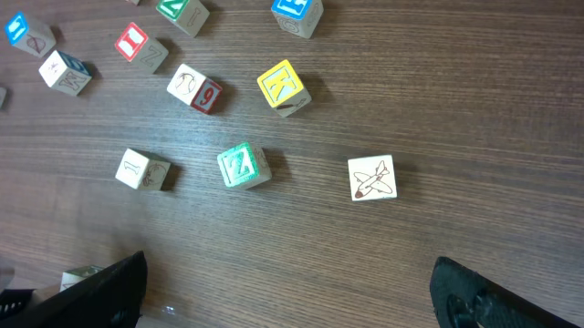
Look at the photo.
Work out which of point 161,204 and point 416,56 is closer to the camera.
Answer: point 416,56
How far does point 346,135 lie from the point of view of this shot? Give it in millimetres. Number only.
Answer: 242
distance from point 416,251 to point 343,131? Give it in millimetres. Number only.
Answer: 107
